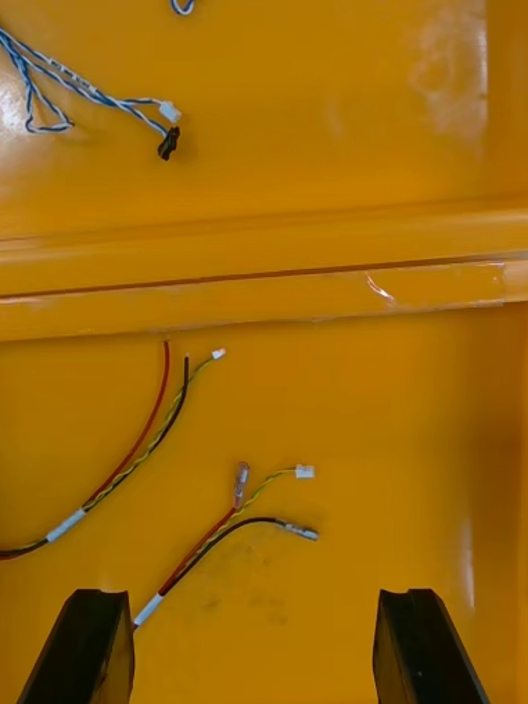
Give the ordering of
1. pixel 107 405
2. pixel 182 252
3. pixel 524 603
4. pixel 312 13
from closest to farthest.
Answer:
pixel 182 252
pixel 312 13
pixel 107 405
pixel 524 603

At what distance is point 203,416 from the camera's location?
266 millimetres

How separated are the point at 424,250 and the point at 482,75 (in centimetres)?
10.4

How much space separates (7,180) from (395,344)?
0.631 feet

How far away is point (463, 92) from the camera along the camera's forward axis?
23.5 cm

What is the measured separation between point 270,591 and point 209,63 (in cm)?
25.7

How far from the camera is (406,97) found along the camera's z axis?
0.235m

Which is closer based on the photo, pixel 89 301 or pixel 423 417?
pixel 89 301

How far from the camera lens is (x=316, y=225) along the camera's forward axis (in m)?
0.193

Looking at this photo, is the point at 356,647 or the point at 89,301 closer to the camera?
the point at 89,301

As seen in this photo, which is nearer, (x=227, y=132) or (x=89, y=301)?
(x=89, y=301)

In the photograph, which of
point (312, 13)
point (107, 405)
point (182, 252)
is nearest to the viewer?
point (182, 252)

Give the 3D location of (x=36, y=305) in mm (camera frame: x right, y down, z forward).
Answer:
(-79, -16, 188)

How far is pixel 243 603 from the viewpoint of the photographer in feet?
0.953

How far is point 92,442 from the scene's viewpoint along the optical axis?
0.880ft

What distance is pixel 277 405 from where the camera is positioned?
26.6 centimetres

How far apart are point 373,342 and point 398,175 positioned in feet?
0.253

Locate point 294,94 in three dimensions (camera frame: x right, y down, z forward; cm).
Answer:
(1.3, -11.1, 23.3)

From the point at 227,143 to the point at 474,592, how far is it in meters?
0.259

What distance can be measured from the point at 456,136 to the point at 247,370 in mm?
141

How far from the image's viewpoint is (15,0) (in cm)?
22.1

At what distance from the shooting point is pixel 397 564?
28.7cm

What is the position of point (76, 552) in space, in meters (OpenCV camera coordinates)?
(-0.097, 0.103, 0.282)
